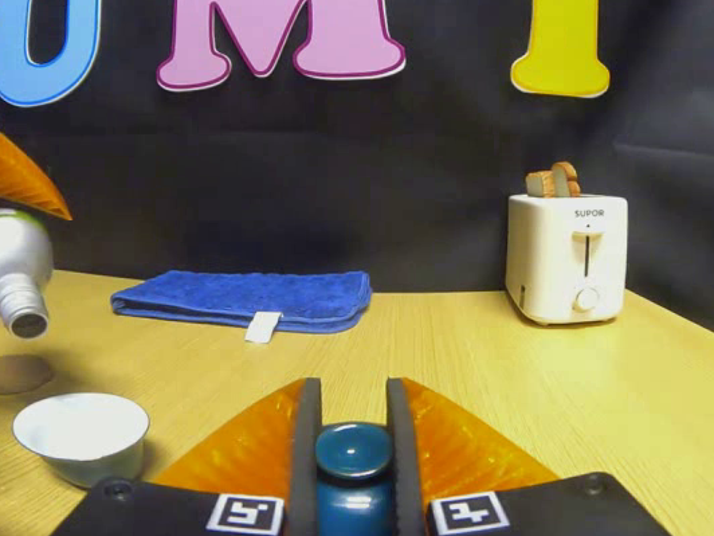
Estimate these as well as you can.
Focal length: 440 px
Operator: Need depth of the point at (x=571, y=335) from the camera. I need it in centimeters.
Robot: 45.7 cm.
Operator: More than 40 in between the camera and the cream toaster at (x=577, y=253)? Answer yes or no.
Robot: No.
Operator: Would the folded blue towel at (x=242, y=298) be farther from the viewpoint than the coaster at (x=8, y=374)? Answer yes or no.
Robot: Yes.
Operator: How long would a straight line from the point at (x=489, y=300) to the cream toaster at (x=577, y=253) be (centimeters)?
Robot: 22.0 cm.
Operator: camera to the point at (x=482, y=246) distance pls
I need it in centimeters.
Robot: 66.3 cm.
